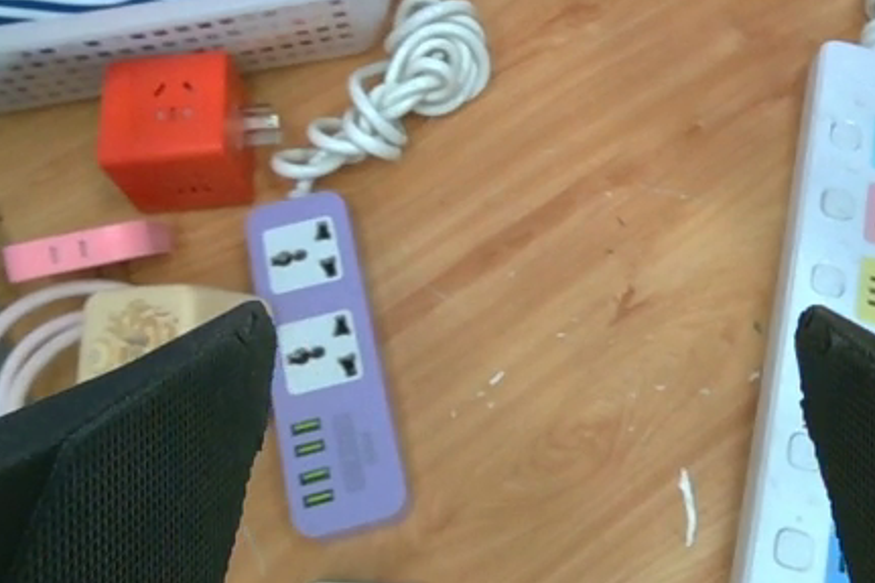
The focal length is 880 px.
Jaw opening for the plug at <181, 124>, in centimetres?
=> 8.5
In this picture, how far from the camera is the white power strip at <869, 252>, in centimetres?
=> 42.5
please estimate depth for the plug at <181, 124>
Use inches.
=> 16.2
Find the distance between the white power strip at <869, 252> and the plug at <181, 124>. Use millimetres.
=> 335
